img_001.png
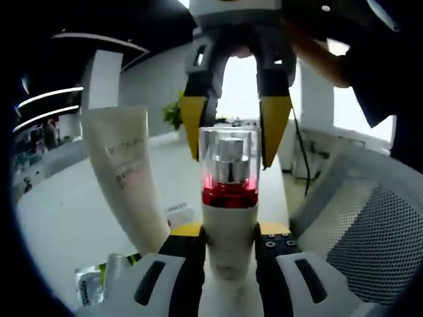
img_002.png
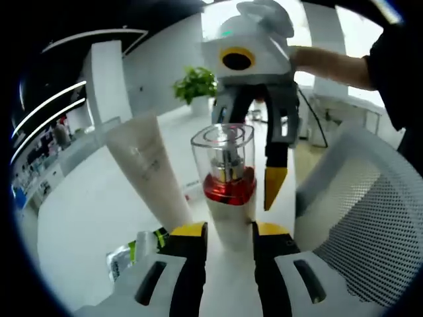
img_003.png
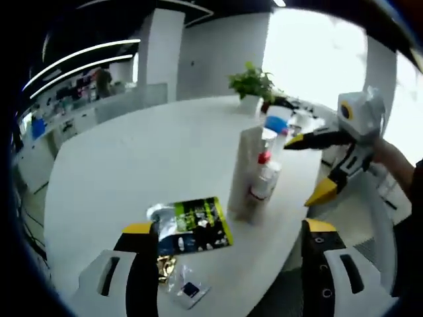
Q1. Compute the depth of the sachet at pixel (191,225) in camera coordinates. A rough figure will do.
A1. Around 0.24 metres

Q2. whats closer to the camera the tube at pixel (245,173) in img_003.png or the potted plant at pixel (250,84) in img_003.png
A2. The tube

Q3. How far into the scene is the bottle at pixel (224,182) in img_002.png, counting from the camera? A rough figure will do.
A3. Around 0.08 metres

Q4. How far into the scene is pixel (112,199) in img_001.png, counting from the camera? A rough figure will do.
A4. Around 0.07 metres

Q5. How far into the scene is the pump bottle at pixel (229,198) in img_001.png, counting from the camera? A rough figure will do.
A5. Around 0.09 metres

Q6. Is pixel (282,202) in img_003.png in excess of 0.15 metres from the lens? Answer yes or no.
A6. Yes

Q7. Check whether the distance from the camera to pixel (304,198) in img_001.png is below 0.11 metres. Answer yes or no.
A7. No

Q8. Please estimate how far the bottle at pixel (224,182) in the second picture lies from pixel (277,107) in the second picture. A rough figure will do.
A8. Around 0.09 metres

